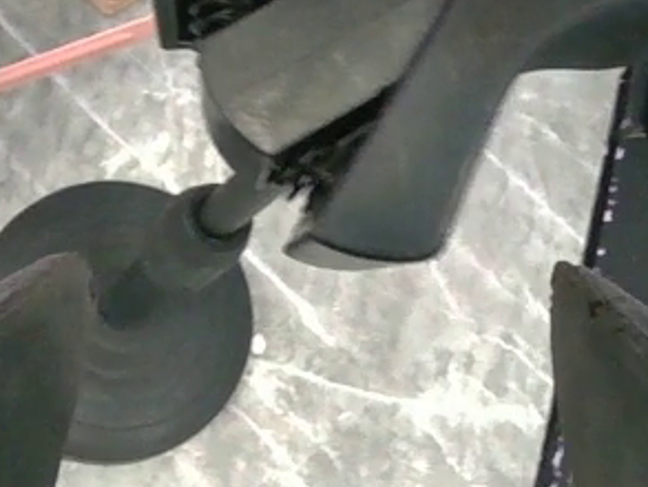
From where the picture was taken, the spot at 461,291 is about four hundred thirty-nine millimetres away.
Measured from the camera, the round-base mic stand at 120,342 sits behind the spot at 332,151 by two hundred sixty-three millimetres.
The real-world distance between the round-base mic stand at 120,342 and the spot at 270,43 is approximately two hundred eighty-one millimetres.
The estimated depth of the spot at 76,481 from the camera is three hundred sixty-seven millimetres.
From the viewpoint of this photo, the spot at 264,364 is four hundred two millimetres away.
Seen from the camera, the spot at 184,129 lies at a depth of four hundred twenty-seven millimetres.
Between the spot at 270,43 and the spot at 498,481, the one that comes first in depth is the spot at 270,43.
